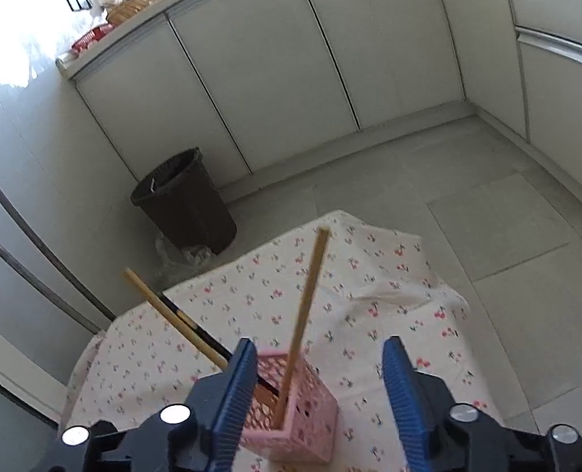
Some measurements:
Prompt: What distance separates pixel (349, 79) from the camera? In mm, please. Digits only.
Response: 1033

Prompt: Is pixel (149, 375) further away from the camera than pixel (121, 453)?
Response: Yep.

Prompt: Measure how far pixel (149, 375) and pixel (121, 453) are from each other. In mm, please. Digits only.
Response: 444

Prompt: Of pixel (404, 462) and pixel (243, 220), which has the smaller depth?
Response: pixel (404, 462)

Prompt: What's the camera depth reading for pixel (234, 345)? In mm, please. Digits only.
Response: 422

